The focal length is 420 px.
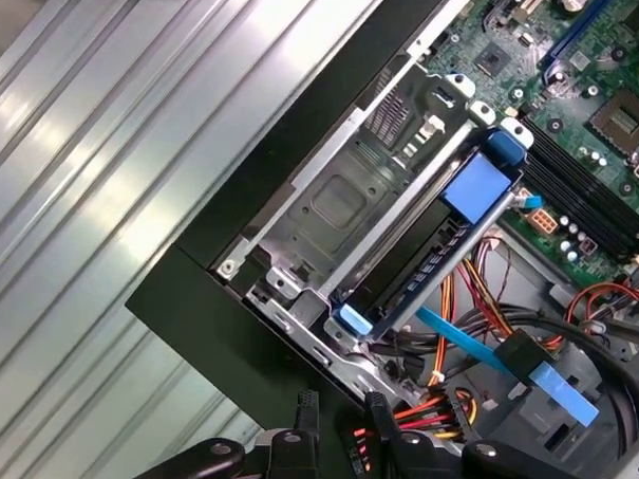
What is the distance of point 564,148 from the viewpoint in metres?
0.333

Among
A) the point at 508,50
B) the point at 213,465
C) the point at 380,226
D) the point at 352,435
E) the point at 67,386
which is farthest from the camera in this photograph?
the point at 67,386

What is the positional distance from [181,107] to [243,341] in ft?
0.825

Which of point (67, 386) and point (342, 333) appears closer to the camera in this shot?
point (342, 333)

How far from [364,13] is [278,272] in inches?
10.54

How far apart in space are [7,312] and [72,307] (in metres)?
0.058

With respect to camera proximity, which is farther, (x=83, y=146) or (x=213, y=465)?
(x=83, y=146)

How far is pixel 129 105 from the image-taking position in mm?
356

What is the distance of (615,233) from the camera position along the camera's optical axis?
1.068ft

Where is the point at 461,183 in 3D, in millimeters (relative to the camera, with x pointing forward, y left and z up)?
(193, -65, 26)

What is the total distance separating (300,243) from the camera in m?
0.347

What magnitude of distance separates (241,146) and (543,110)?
0.247m

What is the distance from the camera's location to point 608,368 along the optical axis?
251 mm

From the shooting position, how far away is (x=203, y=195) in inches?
14.05

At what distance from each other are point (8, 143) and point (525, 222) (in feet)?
1.439

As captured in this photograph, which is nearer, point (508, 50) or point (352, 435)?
point (352, 435)

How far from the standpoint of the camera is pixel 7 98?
14.01 inches

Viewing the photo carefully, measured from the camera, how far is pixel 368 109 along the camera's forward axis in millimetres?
184

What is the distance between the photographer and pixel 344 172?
349 millimetres

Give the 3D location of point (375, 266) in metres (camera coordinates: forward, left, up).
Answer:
(0.197, -0.026, -0.013)

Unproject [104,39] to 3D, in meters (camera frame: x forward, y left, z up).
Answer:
(0.356, 0.185, 0.171)

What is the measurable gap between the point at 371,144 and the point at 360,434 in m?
0.236

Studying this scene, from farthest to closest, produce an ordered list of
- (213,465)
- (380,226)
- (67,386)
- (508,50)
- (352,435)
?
(67,386) > (508,50) > (380,226) > (352,435) > (213,465)
